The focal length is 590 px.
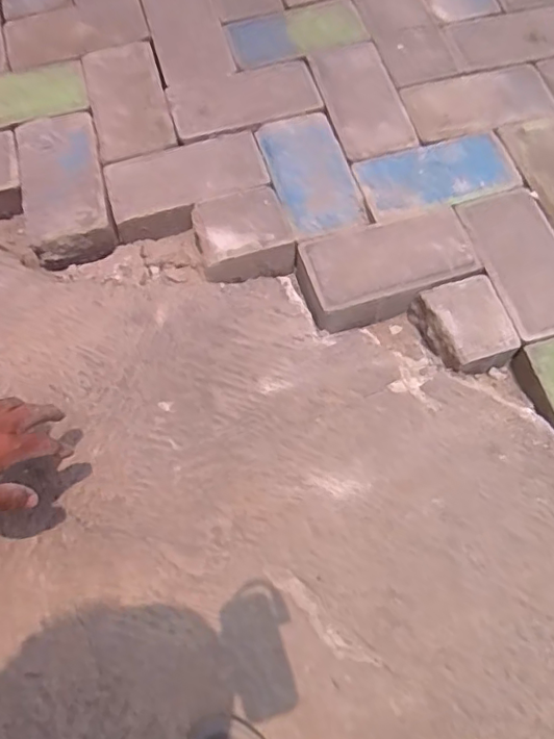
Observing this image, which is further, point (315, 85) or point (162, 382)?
point (315, 85)

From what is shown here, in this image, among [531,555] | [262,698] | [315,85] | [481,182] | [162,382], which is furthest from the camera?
[315,85]

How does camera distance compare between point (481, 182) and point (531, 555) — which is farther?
point (481, 182)

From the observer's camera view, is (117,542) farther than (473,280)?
No

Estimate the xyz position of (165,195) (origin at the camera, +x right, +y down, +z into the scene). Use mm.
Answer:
(-144, -224, 766)

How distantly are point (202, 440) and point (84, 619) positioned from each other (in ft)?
0.67

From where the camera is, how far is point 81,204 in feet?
2.50

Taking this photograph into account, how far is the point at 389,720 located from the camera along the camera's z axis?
0.52 meters

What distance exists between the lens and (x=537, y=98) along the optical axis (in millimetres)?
797

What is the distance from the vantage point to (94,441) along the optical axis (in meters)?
0.64

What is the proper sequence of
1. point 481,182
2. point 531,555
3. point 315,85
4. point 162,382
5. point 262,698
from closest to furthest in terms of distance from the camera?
point 262,698, point 531,555, point 162,382, point 481,182, point 315,85

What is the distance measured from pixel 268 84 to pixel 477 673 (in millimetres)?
768

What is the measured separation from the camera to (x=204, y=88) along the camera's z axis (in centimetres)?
83.4

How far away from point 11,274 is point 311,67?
1.649 ft

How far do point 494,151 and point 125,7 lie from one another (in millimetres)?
578

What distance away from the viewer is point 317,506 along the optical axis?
60.3 centimetres

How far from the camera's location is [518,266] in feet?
2.40

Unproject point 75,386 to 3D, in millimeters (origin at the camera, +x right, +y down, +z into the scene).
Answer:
(-224, 19, 661)

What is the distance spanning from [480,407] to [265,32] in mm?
627

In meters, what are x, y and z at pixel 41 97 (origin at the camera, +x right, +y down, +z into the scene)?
(-0.332, -0.383, 0.844)

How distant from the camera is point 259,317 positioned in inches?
27.71

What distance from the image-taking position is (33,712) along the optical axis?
0.52 metres

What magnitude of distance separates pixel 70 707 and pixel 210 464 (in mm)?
250
